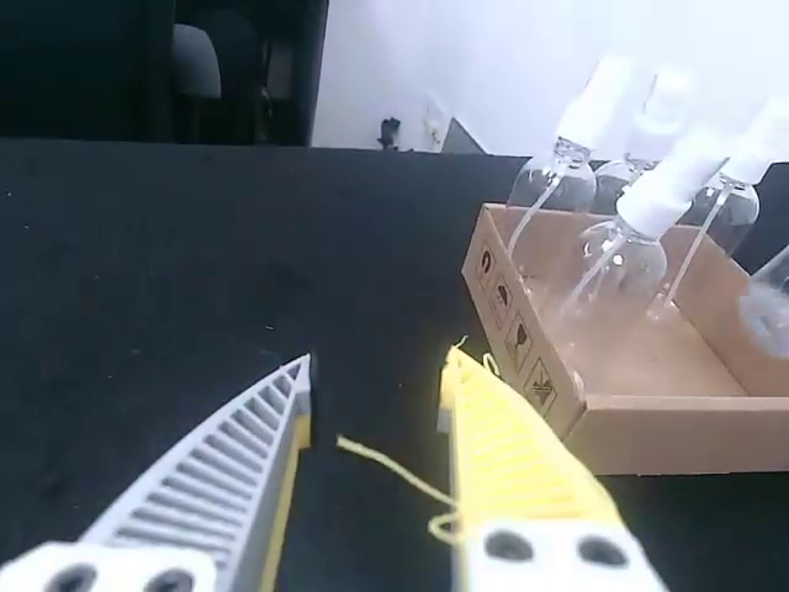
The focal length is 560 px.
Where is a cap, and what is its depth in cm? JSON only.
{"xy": [589, 111], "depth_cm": 25.8}
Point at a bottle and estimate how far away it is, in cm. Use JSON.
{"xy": [658, 122], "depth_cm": 26.2}
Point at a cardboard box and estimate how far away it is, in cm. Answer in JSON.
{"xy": [694, 401], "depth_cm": 24.0}
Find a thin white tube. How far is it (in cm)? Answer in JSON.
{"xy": [727, 188], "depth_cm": 30.5}
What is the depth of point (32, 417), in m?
0.24
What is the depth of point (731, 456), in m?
0.27
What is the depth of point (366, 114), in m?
1.89
